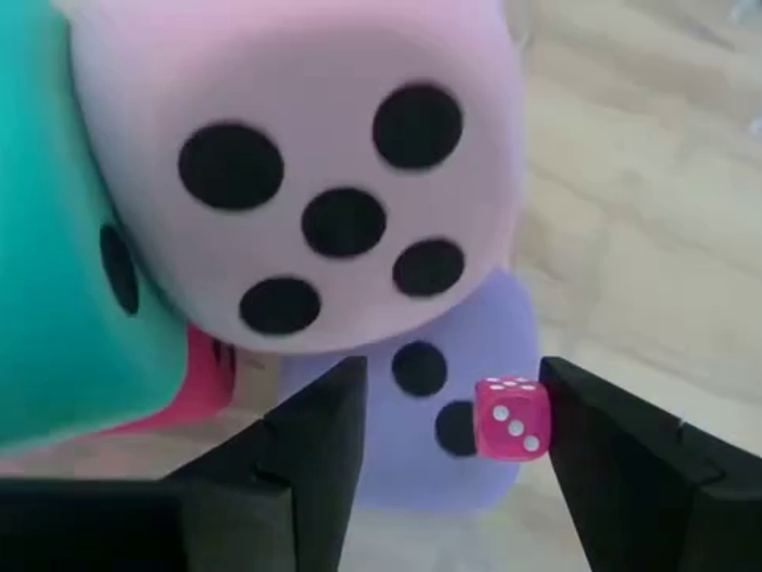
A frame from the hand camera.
1. To bring the tiny magenta die seen at (511,417) to the middle of the view, should the viewport pan left or right?
Right.
2. Cutting a strip off one side of this photo to lose the tiny magenta die seen at (511,417) but keep the pink die seen at (311,177), which side should I cut, right or left?
Right.
